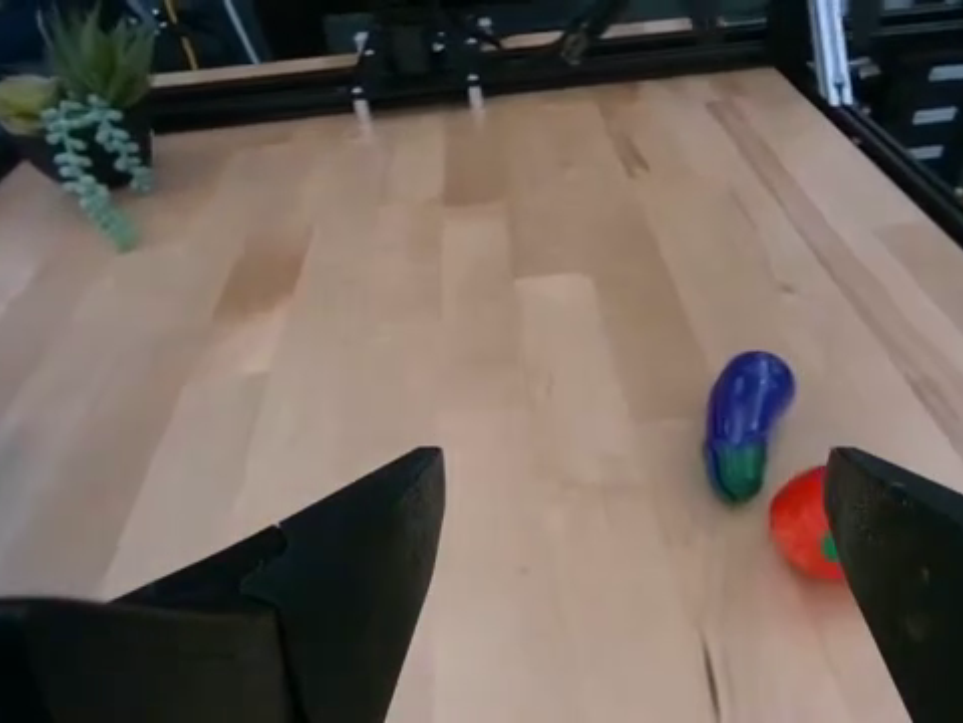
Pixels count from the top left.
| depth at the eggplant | 11.3 inches |
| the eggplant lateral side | right |
